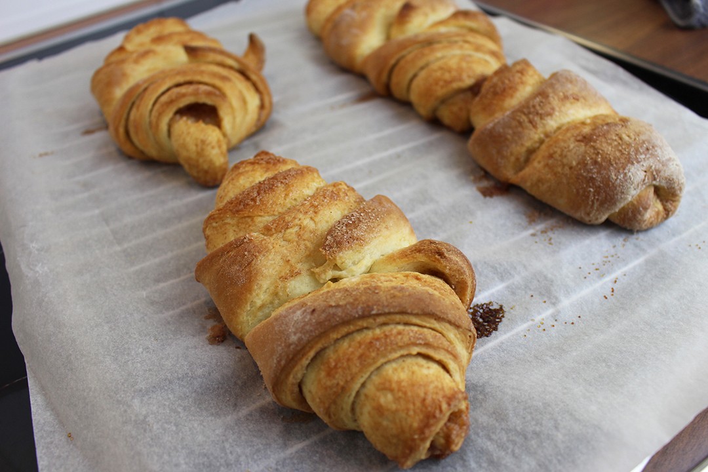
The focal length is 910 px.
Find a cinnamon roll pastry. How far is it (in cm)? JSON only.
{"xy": [344, 306], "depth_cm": 26.1}
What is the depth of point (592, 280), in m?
0.316
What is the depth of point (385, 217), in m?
0.298
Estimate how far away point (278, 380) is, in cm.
26.2
